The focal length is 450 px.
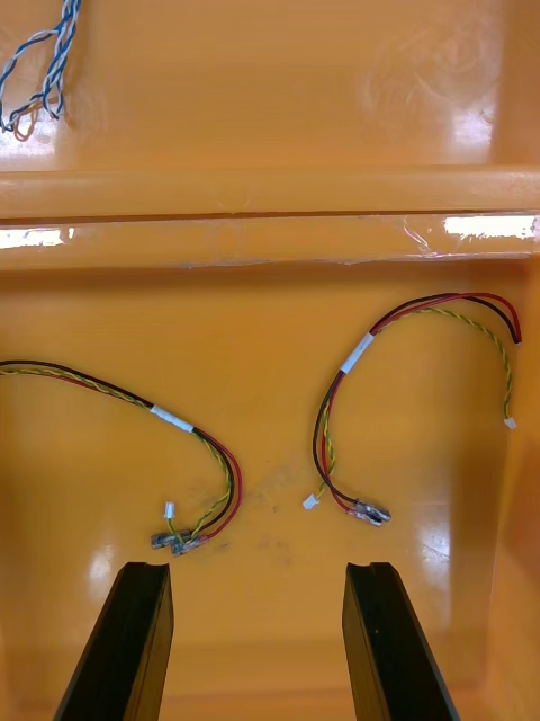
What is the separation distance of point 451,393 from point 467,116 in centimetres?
13.7

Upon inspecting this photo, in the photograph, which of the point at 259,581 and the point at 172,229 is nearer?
the point at 172,229

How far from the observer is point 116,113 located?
0.202 m

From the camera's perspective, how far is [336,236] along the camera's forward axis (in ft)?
0.514

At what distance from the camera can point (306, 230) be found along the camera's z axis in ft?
0.512

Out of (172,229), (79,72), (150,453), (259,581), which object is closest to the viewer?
(172,229)

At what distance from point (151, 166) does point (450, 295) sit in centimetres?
16.1

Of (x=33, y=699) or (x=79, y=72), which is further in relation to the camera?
(x=33, y=699)

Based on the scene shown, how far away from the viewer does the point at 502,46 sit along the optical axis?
0.202m

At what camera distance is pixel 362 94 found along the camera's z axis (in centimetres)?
20.4

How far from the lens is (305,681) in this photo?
28.1cm

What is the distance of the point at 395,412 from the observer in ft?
0.792

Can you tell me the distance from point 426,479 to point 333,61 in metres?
0.219

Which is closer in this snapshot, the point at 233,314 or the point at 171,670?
the point at 233,314

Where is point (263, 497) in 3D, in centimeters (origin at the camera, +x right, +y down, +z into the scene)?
(0.2, 7.7, 25.0)

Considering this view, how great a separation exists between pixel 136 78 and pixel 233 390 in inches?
6.05

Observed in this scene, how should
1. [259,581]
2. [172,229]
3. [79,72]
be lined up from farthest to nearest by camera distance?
[259,581], [79,72], [172,229]

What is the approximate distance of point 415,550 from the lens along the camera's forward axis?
26.1 centimetres

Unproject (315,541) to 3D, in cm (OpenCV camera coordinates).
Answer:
(3.2, 10.5, 25.7)

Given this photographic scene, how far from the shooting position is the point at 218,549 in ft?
0.840

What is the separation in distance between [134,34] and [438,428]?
244 mm

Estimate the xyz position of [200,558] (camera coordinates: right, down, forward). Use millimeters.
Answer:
(-35, 115, 257)

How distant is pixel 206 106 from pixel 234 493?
197 mm
